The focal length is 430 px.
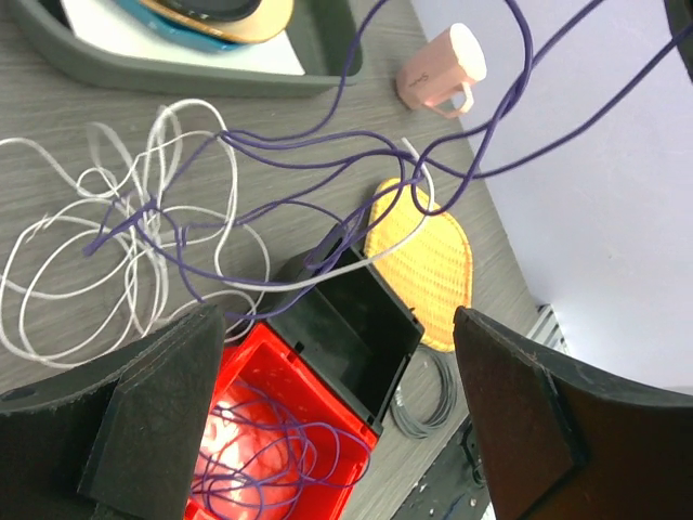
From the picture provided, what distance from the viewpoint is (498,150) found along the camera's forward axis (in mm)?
776

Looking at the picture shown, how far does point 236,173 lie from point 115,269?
0.476 ft

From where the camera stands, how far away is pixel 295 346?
31.3 cm

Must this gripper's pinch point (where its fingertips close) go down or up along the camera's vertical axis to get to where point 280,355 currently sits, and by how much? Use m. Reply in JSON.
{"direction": "down", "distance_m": 0.048}

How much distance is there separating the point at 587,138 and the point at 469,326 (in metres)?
0.69

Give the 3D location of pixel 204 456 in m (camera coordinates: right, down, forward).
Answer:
(-0.107, 0.145, 0.315)

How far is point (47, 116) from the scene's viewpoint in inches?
12.08

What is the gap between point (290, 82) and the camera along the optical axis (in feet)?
1.32

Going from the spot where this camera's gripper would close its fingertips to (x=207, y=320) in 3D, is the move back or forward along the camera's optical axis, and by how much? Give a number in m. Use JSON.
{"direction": "back", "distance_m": 0.022}

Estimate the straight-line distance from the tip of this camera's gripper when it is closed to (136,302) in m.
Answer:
0.23

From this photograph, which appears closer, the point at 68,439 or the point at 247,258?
the point at 68,439

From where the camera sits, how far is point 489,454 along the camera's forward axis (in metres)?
0.11

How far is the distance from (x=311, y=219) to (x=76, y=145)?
0.730 feet

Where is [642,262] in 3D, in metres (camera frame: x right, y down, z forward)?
(0.485, 0.001, 0.692)

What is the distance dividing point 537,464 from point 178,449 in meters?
0.08

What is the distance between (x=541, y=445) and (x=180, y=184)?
1.157ft

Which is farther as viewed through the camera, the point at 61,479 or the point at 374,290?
the point at 374,290

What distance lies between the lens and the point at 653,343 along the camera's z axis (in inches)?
28.45

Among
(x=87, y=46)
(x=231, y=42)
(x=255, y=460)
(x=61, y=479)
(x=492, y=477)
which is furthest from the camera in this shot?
(x=231, y=42)

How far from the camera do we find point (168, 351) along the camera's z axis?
0.327ft

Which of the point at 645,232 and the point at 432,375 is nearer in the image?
the point at 432,375

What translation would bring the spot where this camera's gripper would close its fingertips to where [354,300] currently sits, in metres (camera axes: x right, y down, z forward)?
(0.010, 0.019, 0.269)

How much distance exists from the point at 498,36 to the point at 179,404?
801 millimetres

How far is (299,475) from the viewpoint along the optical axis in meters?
0.35

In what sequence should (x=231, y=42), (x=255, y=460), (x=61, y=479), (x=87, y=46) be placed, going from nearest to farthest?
(x=61, y=479) < (x=87, y=46) < (x=255, y=460) < (x=231, y=42)

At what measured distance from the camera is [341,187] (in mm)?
505

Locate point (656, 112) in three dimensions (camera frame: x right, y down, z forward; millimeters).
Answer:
(455, -221, 619)
